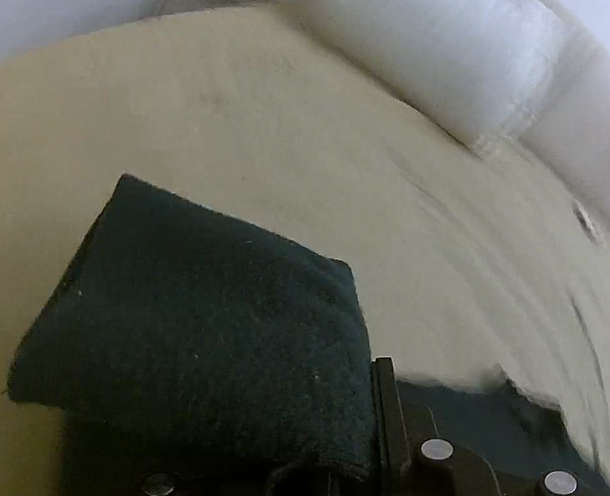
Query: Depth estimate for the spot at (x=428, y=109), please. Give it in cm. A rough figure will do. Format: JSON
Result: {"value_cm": 81}
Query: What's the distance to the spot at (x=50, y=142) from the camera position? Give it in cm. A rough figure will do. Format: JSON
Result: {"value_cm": 26}
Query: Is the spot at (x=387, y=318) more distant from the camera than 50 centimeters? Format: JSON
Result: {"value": false}
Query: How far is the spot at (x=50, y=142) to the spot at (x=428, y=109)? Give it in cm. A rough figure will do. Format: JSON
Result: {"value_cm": 75}
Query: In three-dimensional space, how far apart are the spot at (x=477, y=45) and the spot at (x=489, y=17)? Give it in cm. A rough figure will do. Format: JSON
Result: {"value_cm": 7}
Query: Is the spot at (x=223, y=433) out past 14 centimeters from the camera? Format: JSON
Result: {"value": false}
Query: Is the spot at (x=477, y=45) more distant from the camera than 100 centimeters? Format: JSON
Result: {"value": false}
